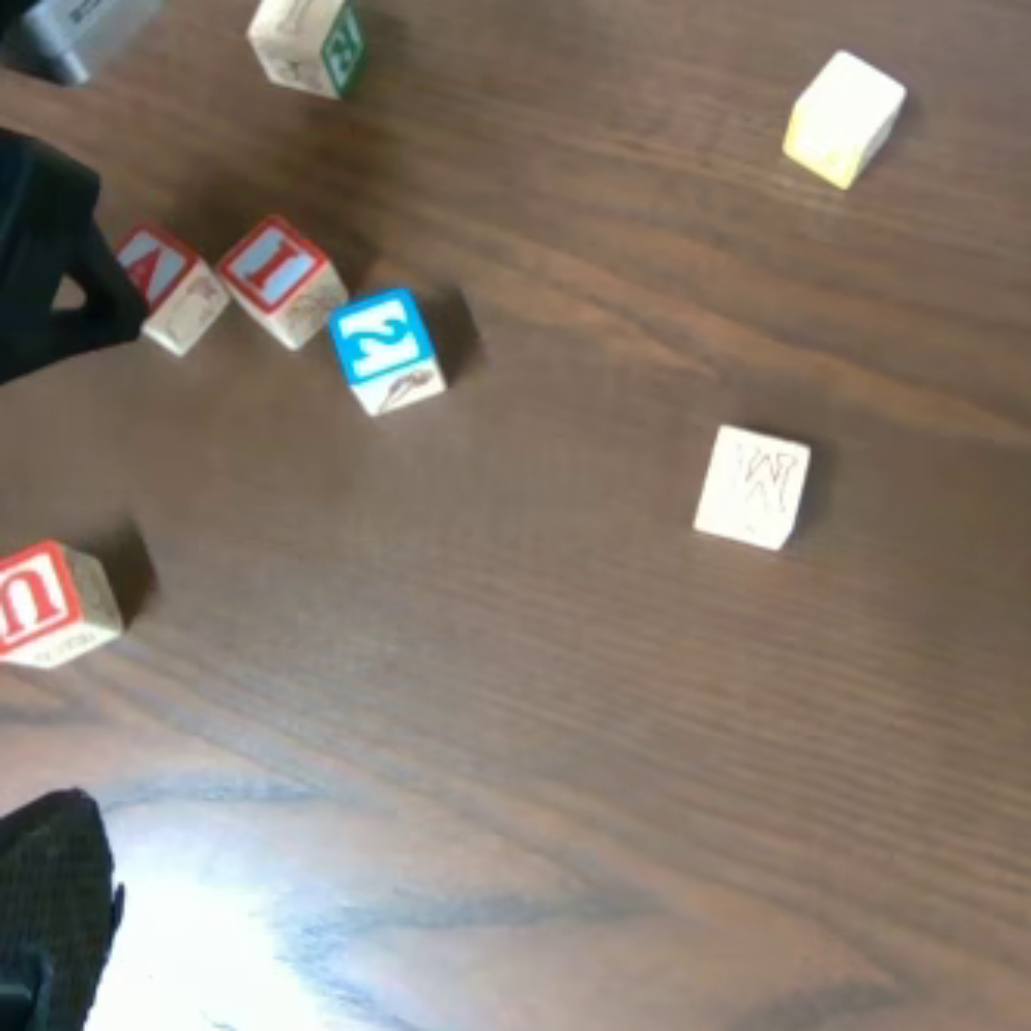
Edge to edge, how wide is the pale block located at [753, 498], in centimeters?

3.0

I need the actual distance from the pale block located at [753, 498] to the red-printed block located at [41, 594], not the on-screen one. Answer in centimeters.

23.0

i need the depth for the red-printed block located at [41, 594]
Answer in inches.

12.6

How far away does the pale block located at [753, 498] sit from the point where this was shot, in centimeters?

32.4

